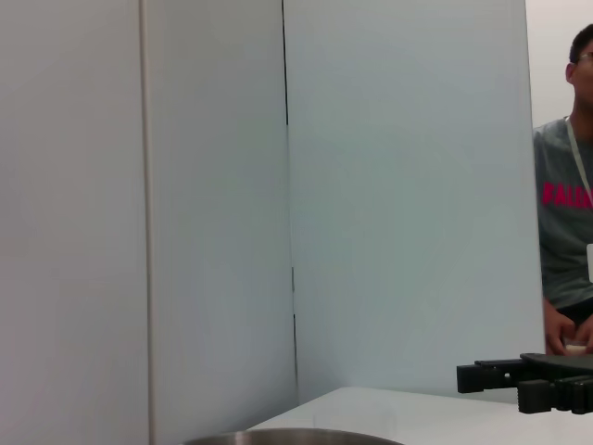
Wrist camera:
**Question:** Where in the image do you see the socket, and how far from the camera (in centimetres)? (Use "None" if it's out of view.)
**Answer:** None

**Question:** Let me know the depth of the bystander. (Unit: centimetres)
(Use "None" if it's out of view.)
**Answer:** 115.0

